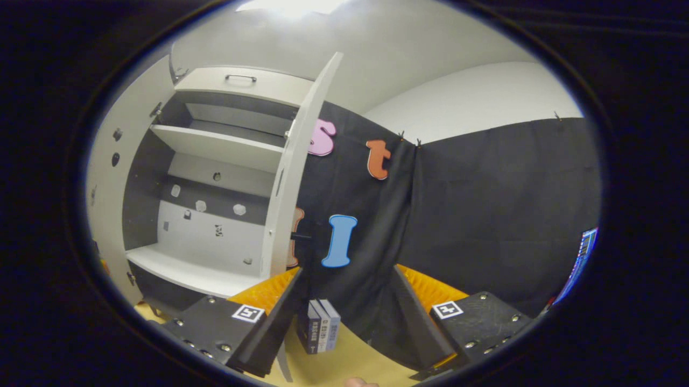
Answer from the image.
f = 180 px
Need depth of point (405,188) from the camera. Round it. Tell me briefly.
It's 110 cm away.

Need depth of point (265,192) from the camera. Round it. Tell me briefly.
It's 66 cm away.

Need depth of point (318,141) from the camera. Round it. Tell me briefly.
It's 87 cm away.

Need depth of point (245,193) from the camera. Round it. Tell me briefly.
It's 62 cm away.

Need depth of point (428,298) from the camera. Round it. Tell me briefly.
It's 8 cm away.

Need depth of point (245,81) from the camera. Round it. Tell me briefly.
It's 34 cm away.

